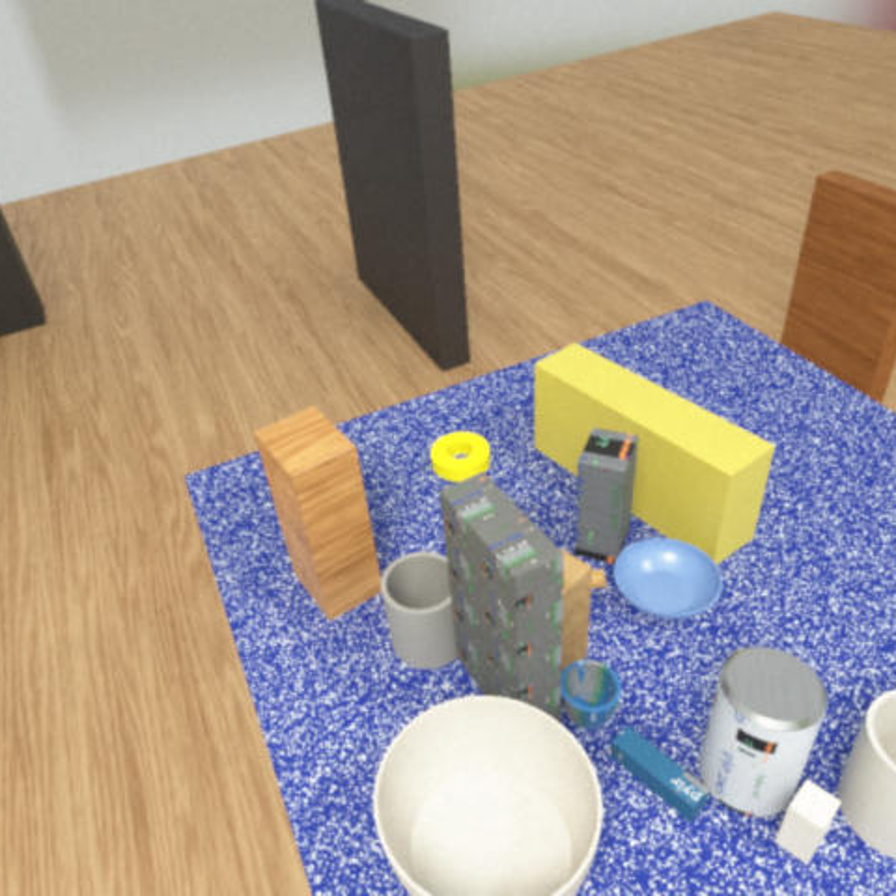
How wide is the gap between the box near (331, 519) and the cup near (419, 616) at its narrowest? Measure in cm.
3.9

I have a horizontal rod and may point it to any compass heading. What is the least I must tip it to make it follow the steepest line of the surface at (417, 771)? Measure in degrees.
76

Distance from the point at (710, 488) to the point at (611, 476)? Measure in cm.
9.1

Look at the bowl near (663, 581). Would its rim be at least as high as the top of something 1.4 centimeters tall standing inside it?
Yes.

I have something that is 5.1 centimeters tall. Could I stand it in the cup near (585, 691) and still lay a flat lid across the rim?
No.

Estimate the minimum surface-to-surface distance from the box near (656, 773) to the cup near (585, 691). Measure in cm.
1.4

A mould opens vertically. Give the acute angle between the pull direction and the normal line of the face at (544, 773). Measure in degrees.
72

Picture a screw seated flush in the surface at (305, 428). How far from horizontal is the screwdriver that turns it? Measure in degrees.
90

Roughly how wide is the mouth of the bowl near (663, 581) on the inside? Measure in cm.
9.1

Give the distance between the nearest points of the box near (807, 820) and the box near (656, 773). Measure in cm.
4.9

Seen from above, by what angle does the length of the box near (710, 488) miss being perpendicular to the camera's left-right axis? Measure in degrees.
34

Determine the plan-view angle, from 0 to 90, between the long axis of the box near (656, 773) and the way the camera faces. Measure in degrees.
40

